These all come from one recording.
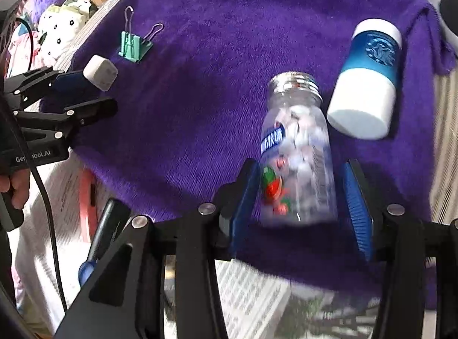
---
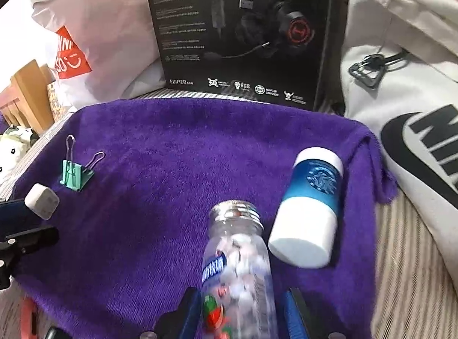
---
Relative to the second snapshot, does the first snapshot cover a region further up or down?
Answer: down
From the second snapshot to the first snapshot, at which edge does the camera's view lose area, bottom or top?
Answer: top
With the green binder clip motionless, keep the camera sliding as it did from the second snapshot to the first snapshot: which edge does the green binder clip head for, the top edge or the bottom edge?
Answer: the top edge
